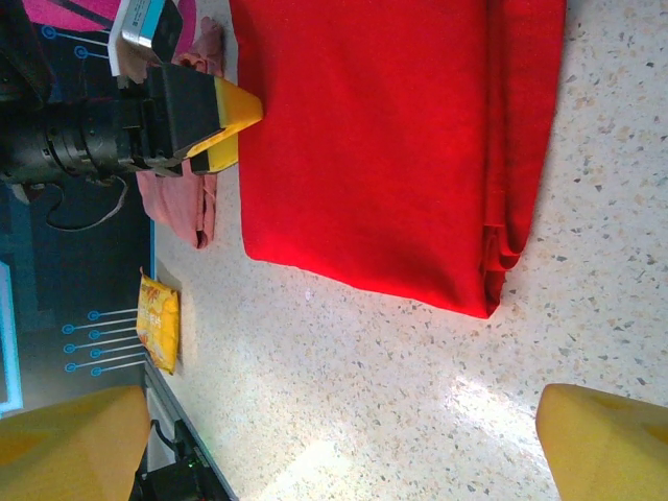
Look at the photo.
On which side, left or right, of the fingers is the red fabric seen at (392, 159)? right
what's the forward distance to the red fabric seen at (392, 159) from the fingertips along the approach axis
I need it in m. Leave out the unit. 0.145
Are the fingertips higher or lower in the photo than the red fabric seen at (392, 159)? lower
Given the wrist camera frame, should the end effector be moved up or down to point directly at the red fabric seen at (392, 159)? up
